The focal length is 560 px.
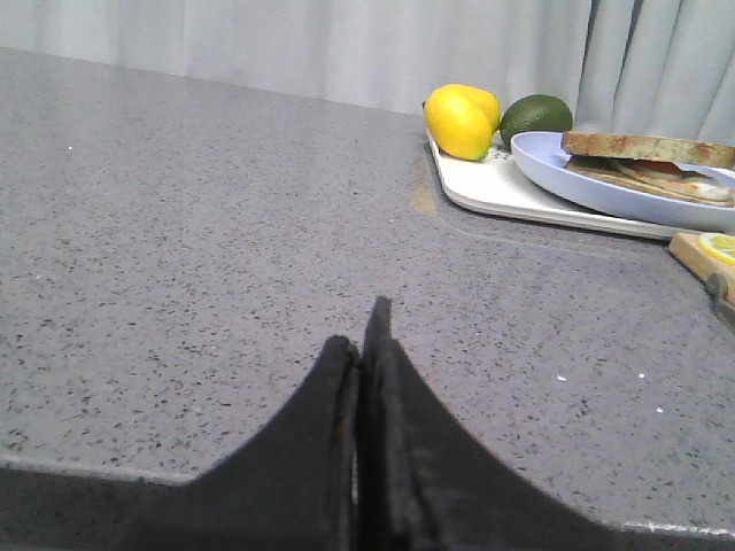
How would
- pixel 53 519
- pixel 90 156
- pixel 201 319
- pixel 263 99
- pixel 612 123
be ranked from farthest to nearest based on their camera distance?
pixel 612 123 → pixel 263 99 → pixel 90 156 → pixel 201 319 → pixel 53 519

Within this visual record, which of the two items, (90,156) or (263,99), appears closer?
(90,156)

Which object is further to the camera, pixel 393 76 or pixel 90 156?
pixel 393 76

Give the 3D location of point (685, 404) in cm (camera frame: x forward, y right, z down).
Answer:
(26.2, 14.6, 7.1)

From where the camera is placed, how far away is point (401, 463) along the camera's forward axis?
71mm

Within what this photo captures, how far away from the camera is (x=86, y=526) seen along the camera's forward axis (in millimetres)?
180

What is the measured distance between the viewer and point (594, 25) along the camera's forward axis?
0.712 meters

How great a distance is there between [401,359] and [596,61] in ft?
2.419

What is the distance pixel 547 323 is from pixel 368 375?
22.5 centimetres

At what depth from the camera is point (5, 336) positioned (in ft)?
0.756

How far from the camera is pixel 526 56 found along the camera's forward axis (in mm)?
728

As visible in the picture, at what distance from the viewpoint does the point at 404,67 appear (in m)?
0.737

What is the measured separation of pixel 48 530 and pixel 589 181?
1.326 feet

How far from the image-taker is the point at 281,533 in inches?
2.07

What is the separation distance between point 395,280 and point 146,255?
0.455 ft

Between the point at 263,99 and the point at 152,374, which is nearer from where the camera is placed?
the point at 152,374

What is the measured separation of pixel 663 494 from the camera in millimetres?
209

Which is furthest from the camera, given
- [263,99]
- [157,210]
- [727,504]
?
[263,99]

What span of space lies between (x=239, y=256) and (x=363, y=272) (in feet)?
0.237

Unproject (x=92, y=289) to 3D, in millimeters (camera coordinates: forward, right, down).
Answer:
(271, -132, 19)

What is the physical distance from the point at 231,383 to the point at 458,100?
41.6cm

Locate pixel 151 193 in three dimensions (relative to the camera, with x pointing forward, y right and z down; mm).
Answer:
(387, -149, -39)

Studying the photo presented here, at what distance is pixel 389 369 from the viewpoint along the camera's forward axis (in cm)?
9.6
